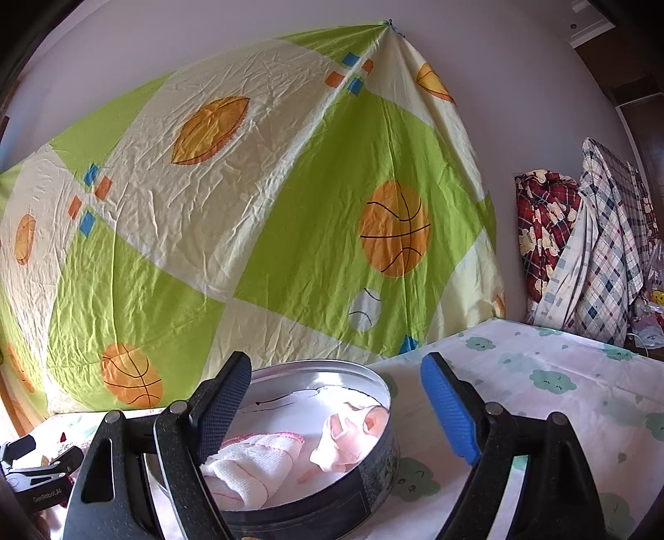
distance point (165, 212) and point (275, 89)
A) 289 mm
B) 563 mm
A
I'd like the distance from the camera to point (480, 434).
A) 42 mm
B) 60 mm
B
Estimate the distance between the camera and point (275, 89).
A) 350 mm
B) 208 mm
A
